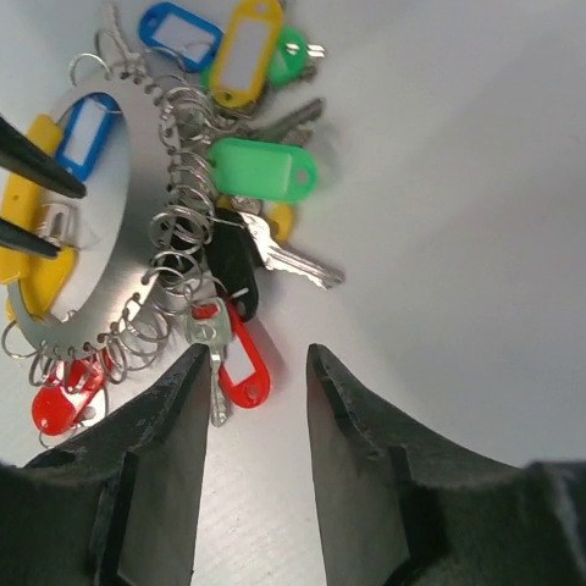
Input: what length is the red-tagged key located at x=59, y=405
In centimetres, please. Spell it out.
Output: Four centimetres.
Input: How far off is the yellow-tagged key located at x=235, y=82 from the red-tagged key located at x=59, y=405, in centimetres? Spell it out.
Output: Sixteen centimetres.
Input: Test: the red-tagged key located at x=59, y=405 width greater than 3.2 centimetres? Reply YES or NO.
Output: NO.
